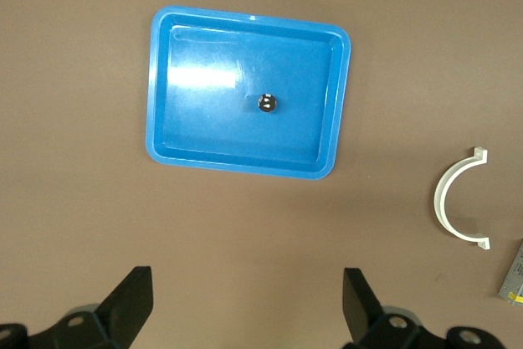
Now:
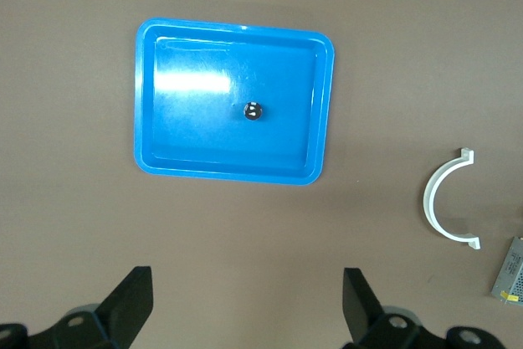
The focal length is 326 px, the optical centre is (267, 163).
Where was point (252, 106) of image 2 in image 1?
[266, 98]
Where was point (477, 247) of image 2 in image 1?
[486, 247]
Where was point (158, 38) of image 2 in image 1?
[174, 27]
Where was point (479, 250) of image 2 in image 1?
[489, 251]
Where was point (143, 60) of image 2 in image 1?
[158, 48]
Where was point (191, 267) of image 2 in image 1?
[198, 258]
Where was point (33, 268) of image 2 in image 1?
[40, 254]
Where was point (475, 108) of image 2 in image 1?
[490, 107]
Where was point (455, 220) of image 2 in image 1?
[466, 220]
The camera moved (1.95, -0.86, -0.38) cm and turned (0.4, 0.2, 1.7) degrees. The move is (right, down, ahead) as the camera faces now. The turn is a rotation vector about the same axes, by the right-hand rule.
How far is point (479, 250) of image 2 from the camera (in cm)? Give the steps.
Match in image 1: (489, 251)
Lens distortion: small
Without the rotation = (489, 251) rotated by (-0.4, -0.2, -1.7) degrees = (490, 247)
Disparity in x = 490 - 479 = 11 px
Pixels from centre = 490 - 267 = 223 px
Depth = (focal length × move right - pixels from centre × move ahead) / disparity = (326 × 1.95 - 223 × (-0.38)) / 11 = (635.7 - (-84.74)) / 11 = 720.44 / 11 = 65.5 cm
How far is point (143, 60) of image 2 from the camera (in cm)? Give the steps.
Match in image 1: (158, 48)
Lens distortion: small
Without the rotation = (158, 48) rotated by (-0.4, -0.2, -1.7) degrees = (154, 54)
Disparity in x = 154 - 143 = 11 px
Pixels from centre = 154 - 267 = -113 px
Depth = (focal length × move right - pixels from centre × move ahead) / disparity = (326 × 1.95 - (-113) × (-0.38)) / 11 = (635.7 - 42.94) / 11 = 592.76 / 11 = 53.9 cm
